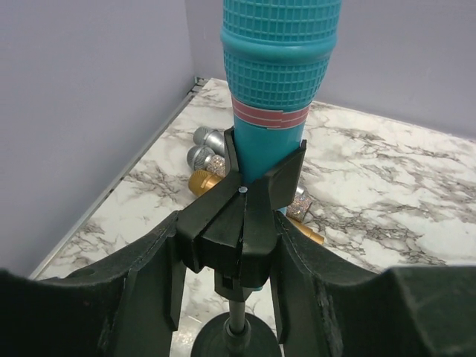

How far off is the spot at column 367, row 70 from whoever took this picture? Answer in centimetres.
61.0cm
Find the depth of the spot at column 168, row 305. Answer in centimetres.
10.4cm
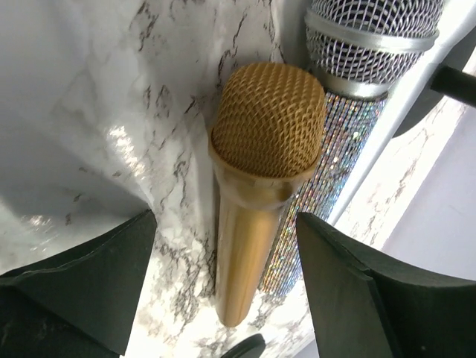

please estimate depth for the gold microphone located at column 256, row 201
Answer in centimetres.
12.4cm
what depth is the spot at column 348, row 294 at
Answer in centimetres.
8.2cm
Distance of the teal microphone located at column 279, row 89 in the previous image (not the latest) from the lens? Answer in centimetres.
10.7cm
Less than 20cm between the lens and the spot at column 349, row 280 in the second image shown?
yep
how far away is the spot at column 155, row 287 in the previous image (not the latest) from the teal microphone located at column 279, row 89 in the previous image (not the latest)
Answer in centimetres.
7.9cm
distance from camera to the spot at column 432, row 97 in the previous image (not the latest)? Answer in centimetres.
59.7cm
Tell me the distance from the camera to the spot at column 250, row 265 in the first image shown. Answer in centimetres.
10.5cm
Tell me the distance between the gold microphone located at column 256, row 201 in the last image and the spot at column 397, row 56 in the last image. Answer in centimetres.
7.7cm
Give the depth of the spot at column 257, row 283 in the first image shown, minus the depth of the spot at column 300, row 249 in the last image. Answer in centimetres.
-3.3cm
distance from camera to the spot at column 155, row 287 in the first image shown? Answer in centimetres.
8.8cm
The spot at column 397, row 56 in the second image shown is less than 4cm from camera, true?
nope
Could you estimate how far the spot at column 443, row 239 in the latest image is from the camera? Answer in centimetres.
50.4cm
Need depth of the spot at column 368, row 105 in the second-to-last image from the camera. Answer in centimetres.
66.1cm
